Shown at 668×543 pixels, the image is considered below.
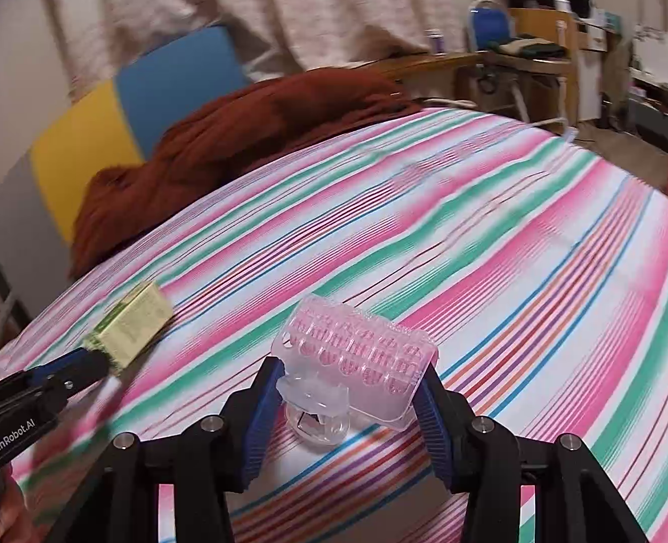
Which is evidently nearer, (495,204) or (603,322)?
(603,322)

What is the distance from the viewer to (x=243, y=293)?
0.223 meters

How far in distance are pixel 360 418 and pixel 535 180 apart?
0.792ft

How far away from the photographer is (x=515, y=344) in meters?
0.133

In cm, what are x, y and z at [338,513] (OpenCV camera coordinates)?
(0.1, 9.9, 10.0)

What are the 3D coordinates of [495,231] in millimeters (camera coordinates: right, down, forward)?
(112, -28, 194)

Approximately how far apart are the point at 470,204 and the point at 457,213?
17mm

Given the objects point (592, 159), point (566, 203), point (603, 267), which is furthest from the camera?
point (592, 159)

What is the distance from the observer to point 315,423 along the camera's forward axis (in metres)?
0.119

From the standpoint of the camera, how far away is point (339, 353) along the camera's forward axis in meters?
0.115

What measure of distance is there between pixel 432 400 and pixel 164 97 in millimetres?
980

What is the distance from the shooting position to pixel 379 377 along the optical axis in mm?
106

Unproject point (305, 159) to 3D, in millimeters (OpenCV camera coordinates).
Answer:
(-37, -143, 379)

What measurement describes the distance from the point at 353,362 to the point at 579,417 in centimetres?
10.9

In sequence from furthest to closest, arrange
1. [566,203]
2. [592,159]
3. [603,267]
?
[592,159], [566,203], [603,267]

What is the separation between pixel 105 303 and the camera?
0.284 m

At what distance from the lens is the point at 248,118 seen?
376 millimetres

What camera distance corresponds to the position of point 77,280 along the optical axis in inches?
14.28

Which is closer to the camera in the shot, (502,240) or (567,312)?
(567,312)

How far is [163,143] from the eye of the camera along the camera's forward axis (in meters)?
0.455

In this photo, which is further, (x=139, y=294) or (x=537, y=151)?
(x=537, y=151)

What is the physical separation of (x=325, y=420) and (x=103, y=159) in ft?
3.200

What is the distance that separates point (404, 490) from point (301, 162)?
1.191 feet
